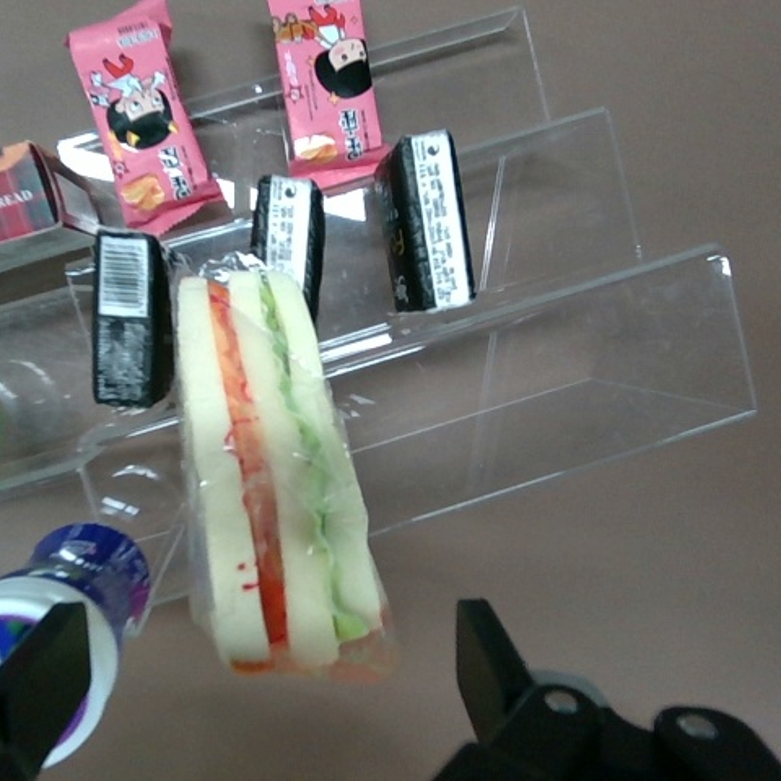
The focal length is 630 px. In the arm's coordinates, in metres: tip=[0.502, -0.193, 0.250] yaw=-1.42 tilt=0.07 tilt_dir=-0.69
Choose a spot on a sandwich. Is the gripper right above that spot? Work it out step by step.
Sandwich: pixel (269, 472)
Going straight down, the gripper lands at: (279, 583)
Error right in the image ≈ -0.002 m
Error up in the image ≈ 0.026 m
Image right, in the arm's axes = (cos(yaw), sin(yaw)) = (cos(-1.42), sin(-1.42)) = (0.150, -0.989)
Image up, in the arm's axes = (-sin(yaw), cos(yaw)) = (0.989, 0.150)
Move = error right · image right + error up · image up = -0.002 · (0.150, -0.989) + 0.026 · (0.989, 0.150) = (0.025, 0.006) m
New position = tip + move = (0.502, -0.193) + (0.025, 0.006) = (0.527, -0.187) m
Distance to move = √(0.025² + 0.006²) = 0.026 m
Lined up (within 0.02 m)? 0.026 ≥ 0.02, so no
